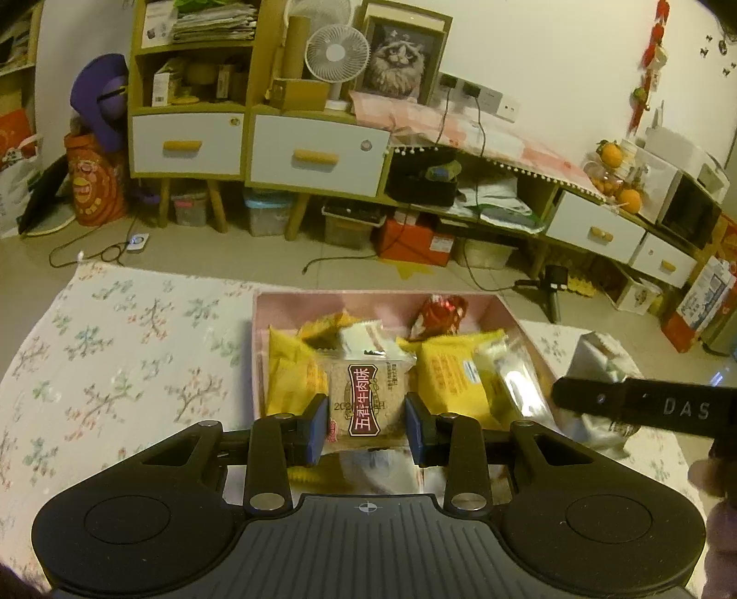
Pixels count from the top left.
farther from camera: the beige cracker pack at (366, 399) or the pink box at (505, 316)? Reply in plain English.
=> Of the beige cracker pack at (366, 399) and the pink box at (505, 316), the more distant from the viewpoint is the pink box.
